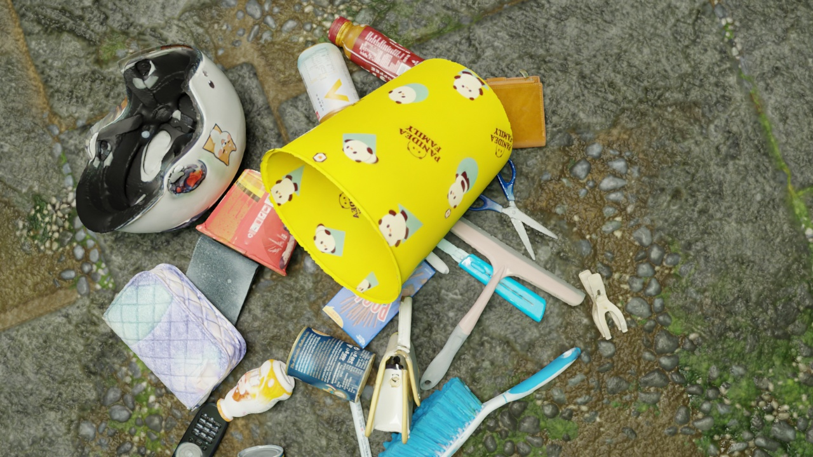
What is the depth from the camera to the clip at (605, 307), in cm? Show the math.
Edge pixels: (579, 273), (611, 338)
Real span parallel to the image plane ≈ 10.4 cm
Span in pixels = sqrt((611 - 579)^2 + (338 - 273)^2) = 72 px
Focal length ≈ 580 px
Depth = focal length * real span / span in pixels = 580 * 10.4 / 72 = 83.8 cm
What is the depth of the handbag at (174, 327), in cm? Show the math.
Edge pixels: (128, 281), (222, 381)
Real span parallel to the image plane ≈ 19.8 cm
Span in pixels = sqrt((222 - 128)^2 + (381 - 281)^2) = 137 px
Depth = focal length * real span / span in pixels = 580 * 19.8 / 137 = 83.8 cm
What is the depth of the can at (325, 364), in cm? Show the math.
Edge pixels: (291, 348), (367, 379)
Real span parallel to the image plane ≈ 11.7 cm
Span in pixels = sqrt((367 - 291)^2 + (379 - 348)^2) = 82 px
Depth = focal length * real span / span in pixels = 580 * 11.7 / 82 = 82.8 cm
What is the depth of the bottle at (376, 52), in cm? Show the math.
Edge pixels: (331, 24), (407, 70)
Real span parallel to the image plane ≈ 13.1 cm
Span in pixels = sqrt((407 - 331)^2 + (70 - 24)^2) = 89 px
Depth = focal length * real span / span in pixels = 580 * 13.1 / 89 = 85.4 cm
